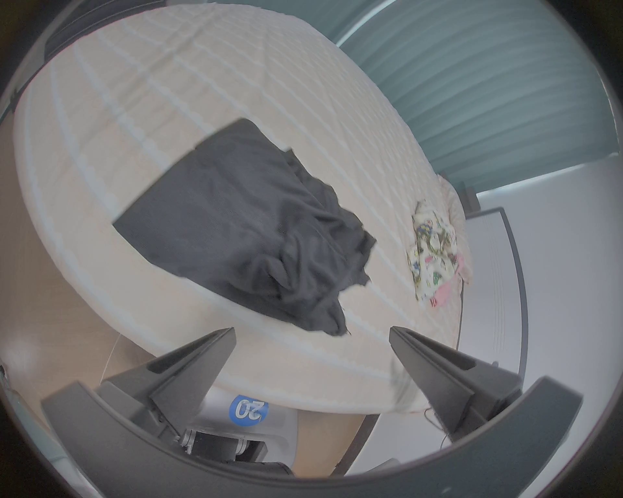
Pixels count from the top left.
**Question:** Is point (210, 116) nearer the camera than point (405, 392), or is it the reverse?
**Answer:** point (210, 116)

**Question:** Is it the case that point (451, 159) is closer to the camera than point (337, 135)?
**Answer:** no

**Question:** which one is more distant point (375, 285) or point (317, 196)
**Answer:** point (375, 285)

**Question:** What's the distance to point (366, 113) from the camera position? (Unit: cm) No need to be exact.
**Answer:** 48 cm

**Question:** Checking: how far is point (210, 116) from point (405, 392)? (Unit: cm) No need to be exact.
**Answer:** 75 cm

